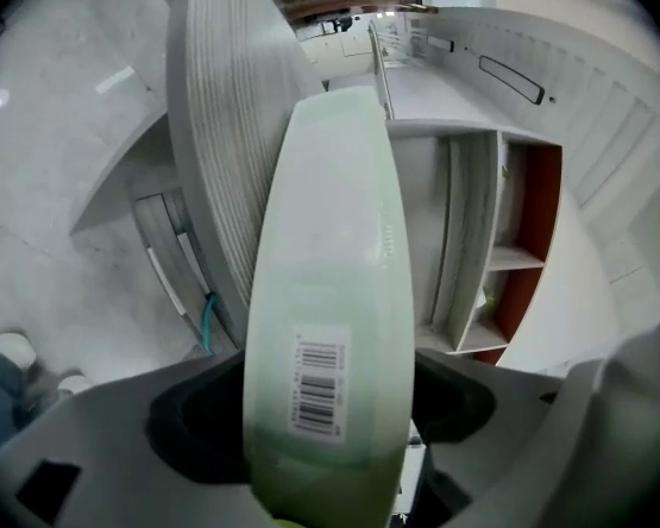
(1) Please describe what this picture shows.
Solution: A gripper holds a pale green item bearing a barcode label in an indoor space, with a grey ridged surface on one side and a shelving unit with reddish panels on the other.
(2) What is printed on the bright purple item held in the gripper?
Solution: The item is pale green, not purple; it bears a barcode.
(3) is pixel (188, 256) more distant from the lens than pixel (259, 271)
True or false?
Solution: true
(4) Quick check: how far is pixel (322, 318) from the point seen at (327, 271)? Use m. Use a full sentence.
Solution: Measured point to point, pixel (322, 318) and the point seen at (327, 271) are 0.020 m apart.
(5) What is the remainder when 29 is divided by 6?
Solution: The remainder is 5.
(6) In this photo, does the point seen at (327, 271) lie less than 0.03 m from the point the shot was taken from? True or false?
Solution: false
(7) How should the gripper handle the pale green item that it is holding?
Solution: It should hold the item with a gentle but steady grip so that it is neither crushed nor dropped.
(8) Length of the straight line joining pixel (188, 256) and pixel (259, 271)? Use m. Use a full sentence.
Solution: Between pixel (188, 256) and pixel (259, 271), the distance is 0.499 m.
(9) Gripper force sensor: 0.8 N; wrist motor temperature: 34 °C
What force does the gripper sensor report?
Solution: 0.8 N
